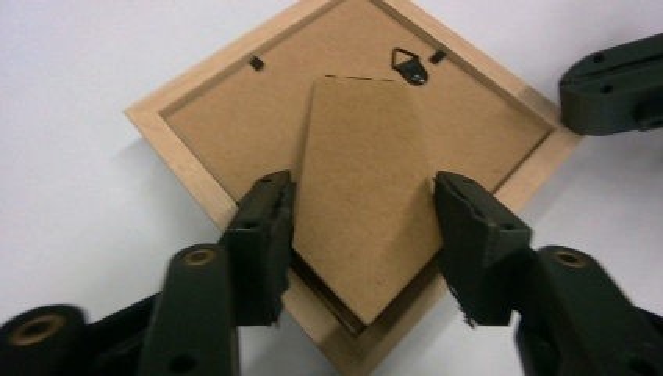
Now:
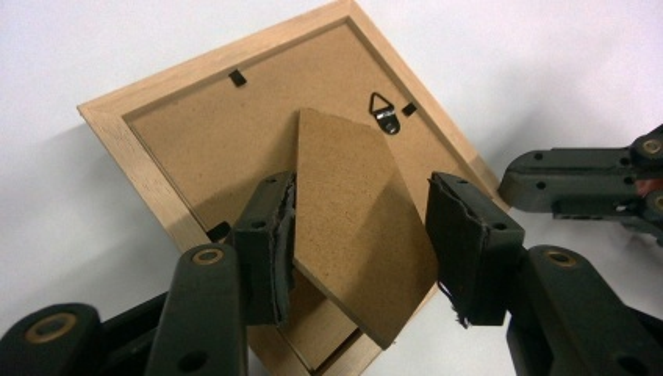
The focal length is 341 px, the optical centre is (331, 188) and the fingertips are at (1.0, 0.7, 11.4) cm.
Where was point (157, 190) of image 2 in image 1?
[189, 168]
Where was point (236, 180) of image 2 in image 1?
[262, 152]
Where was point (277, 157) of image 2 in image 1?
[298, 126]
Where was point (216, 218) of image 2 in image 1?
[244, 188]
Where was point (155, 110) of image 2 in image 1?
[187, 104]
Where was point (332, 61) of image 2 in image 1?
[347, 29]
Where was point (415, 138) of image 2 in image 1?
[448, 84]
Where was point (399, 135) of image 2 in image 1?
[428, 84]
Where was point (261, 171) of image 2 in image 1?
[285, 140]
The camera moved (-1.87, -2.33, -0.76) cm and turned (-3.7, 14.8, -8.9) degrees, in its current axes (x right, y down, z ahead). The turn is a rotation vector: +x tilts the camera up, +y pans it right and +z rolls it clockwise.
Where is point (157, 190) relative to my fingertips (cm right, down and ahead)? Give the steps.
Match in image 1: (189, 168)
Lens distortion: small
Without the rotation = (189, 168) rotated by (3.7, -14.8, 8.9) degrees = (77, 108)
Disparity in y = 108 - 190 = -82 px
Pixels from centre = 108 - 188 = -80 px
Depth = (focal length × move down - pixels from centre × move ahead) / disparity = (341 × (-2.33) - (-80) × (-0.76)) / (-82) = (-794.53 - 60.8) / (-82) = -855.33 / (-82) = 10.4 cm
Right of the camera = (x - centre x) × depth / focal length = (157 - 331) × 10.4 / 341 = -5.3 cm
Down from the camera = (y - centre y) × depth / focal length = (190 - 188) × 10.4 / 341 = 0.1 cm
From the fingertips = (right, down, depth) - fingertips = (-5.3, 0.1, 10.4) - (1.0, 0.7, 11.4) = (-6.3, -0.6, -1.0) cm
If I closed now, would that point be between the fingertips? no
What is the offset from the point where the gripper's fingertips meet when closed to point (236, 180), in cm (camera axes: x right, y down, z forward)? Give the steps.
Match in image 1: (262, 152)
Lens distortion: small
Without the rotation = (262, 152) rotated by (3.7, -14.8, 8.9) degrees = (171, 107)
Disparity in y = 107 - 180 = -73 px
Pixels from centre = 107 - 188 = -81 px
Depth = (focal length × move down - pixels from centre × move ahead) / disparity = (341 × (-2.33) - (-81) × (-0.76)) / (-73) = (-794.53 - 61.56) / (-73) = -856.09 / (-73) = 11.7 cm
Right of the camera = (x - centre x) × depth / focal length = (236 - 331) × 11.7 / 341 = -3.3 cm
Down from the camera = (y - centre y) × depth / focal length = (180 - 188) × 11.7 / 341 = -0.3 cm
From the fingertips = (right, down, depth) - fingertips = (-3.3, -0.3, 11.7) - (1.0, 0.7, 11.4) = (-4.3, -1.0, 0.3) cm
If I closed now, would that point be between the fingertips? maybe
